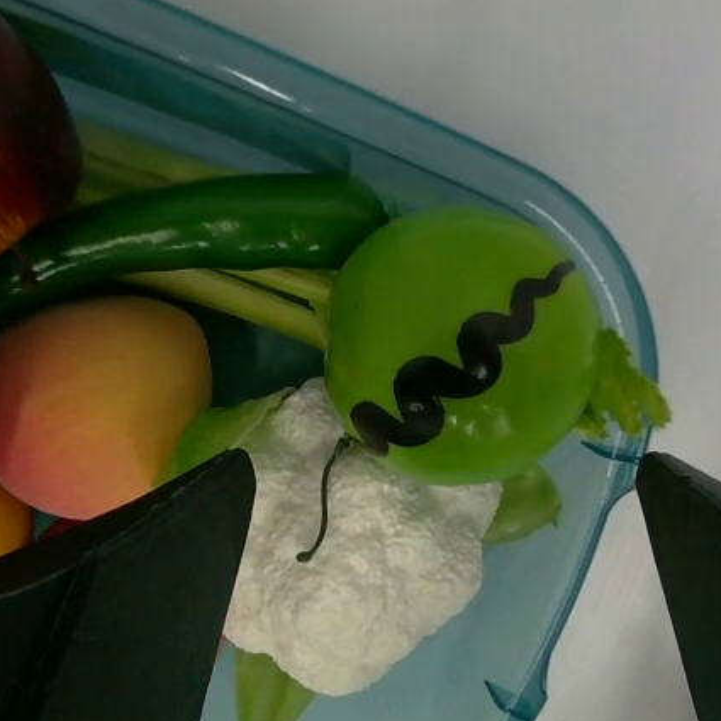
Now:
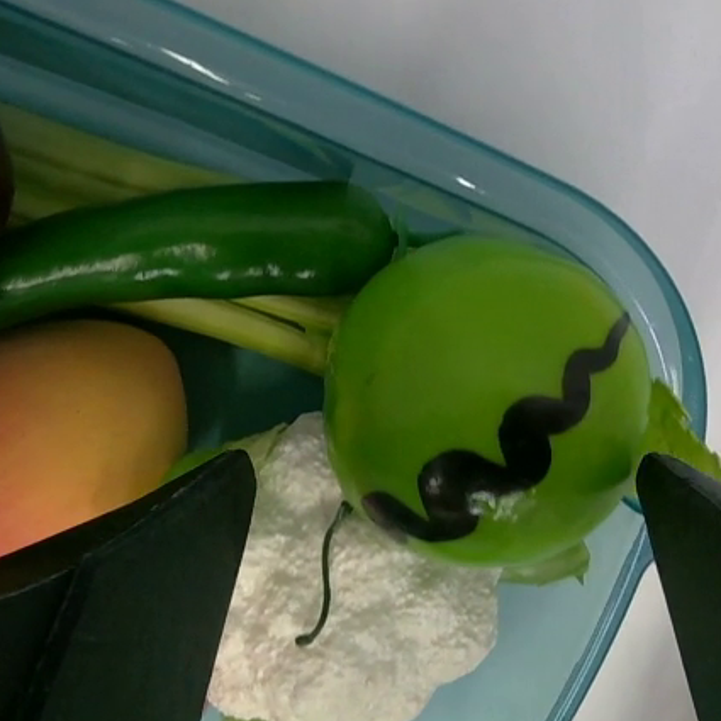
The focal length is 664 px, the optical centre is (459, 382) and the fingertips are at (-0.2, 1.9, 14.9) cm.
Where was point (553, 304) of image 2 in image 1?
[507, 247]
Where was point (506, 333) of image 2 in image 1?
[465, 266]
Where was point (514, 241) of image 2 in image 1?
[483, 211]
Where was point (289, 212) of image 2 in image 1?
[300, 196]
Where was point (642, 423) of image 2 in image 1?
[586, 352]
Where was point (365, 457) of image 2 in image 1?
[353, 373]
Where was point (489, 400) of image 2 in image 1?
[450, 316]
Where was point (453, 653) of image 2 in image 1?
[440, 587]
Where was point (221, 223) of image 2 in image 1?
[244, 203]
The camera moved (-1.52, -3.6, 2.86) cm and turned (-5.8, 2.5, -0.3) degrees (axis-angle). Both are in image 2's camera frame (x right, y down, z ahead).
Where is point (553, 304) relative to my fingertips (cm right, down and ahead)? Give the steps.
Same point in image 1: (507, 247)
Lens distortion: small
Corrected for the turn = (507, 247) rotated by (5.8, -2.5, 0.3) degrees = (480, 176)
Parallax in y = 176 - 304 = -128 px
Pixels from centre = 176 - 382 = -206 px
Depth = (focal length * move down - pixels from centre * move ahead) / parallax = (664 * (-3.6) - (-206) * 2.86) / (-128) = (-2390.4 - (-589.16)) / (-128) = -1801.24 / (-128) = 14.1 cm
Right of the camera = (x - centre x) * depth / focal length = (553 - 459) * 14.1 / 664 = 2.0 cm
Down from the camera = (y - centre y) * depth / focal length = (304 - 382) * 14.1 / 664 = -1.7 cm
Offset = (right, down, depth) - fingertips = (2.0, -1.7, 14.1) - (-0.2, 1.9, 14.9) = (2.2, -3.6, -0.8) cm
Would the fingertips close on that exact spot? no
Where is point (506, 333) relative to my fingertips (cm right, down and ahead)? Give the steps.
Same point in image 1: (465, 266)
Lens distortion: small
Corrected for the turn = (465, 266) rotated by (5.8, -2.5, 0.3) degrees = (437, 195)
Parallax in y = 195 - 333 = -138 px
Pixels from centre = 195 - 382 = -187 px
Depth = (focal length * move down - pixels from centre * move ahead) / parallax = (664 * (-3.6) - (-187) * 2.86) / (-138) = (-2390.4 - (-534.82)) / (-138) = -1855.58 / (-138) = 13.4 cm
Right of the camera = (x - centre x) * depth / focal length = (506 - 459) * 13.4 / 664 = 0.9 cm
Down from the camera = (y - centre y) * depth / focal length = (333 - 382) * 13.4 / 664 = -1.0 cm
Offset = (right, down, depth) - fingertips = (0.9, -1.0, 13.4) - (-0.2, 1.9, 14.9) = (1.1, -2.9, -1.5) cm
Would the fingertips close on that exact spot? no
